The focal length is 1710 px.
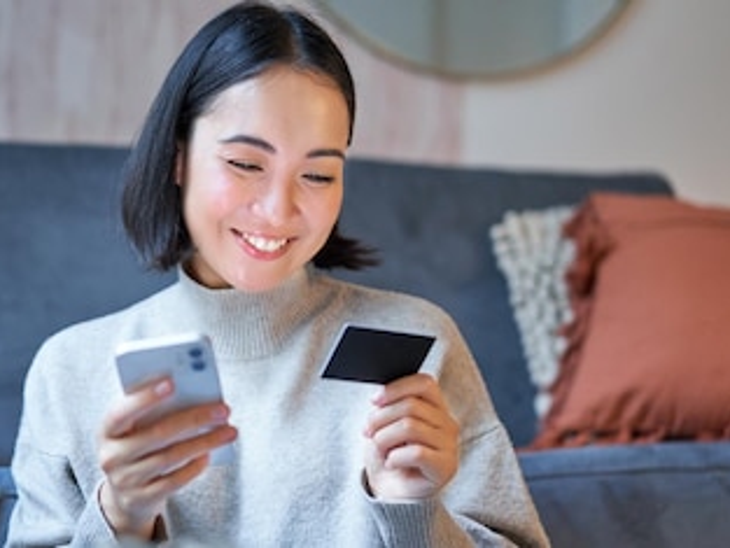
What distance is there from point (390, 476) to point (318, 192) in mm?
231

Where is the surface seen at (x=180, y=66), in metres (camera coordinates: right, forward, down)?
(-0.15, 1.39, -0.17)

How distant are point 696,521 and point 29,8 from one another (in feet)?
3.93

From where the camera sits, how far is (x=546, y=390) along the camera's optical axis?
2.28 metres

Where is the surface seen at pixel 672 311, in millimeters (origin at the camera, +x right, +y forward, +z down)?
(399, 2239, 48)

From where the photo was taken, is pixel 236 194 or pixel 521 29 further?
pixel 521 29

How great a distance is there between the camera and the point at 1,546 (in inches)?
61.4

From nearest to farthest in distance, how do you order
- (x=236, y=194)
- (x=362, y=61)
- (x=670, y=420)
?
(x=236, y=194), (x=670, y=420), (x=362, y=61)

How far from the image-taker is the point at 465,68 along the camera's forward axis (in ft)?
8.94

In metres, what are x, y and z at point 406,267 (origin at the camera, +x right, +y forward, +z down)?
(0.06, 2.34, -0.01)

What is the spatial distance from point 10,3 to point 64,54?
10 cm

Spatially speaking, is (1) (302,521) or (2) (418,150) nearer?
(1) (302,521)

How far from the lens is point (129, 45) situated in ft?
8.07

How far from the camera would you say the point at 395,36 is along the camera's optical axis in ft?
8.74

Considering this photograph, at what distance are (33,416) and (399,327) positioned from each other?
1.03ft

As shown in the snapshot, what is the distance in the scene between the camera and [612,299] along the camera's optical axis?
90.1 inches

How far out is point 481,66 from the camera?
2.73m

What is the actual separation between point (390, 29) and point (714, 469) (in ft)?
3.51

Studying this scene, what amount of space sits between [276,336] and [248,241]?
11 cm

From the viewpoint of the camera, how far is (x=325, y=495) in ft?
4.51

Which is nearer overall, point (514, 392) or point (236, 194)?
point (236, 194)

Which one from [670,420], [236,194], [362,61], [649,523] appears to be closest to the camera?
[236,194]

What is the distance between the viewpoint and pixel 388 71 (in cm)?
267
